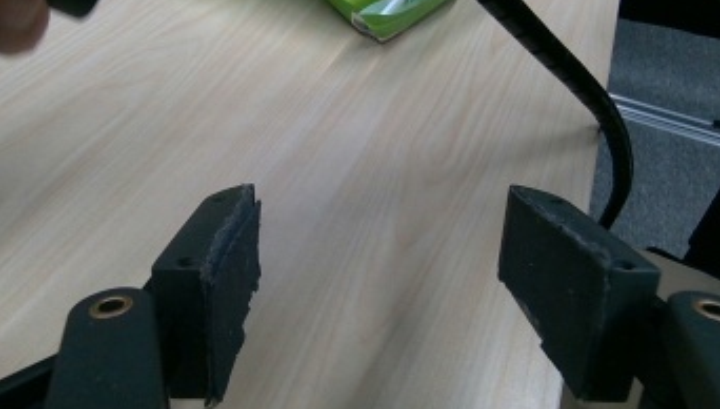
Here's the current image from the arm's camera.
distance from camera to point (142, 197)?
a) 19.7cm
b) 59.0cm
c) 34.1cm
a
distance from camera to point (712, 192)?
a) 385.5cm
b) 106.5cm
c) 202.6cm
b
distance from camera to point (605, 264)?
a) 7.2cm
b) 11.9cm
a
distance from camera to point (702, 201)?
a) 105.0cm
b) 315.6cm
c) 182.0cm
a
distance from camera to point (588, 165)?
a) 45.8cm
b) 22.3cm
b
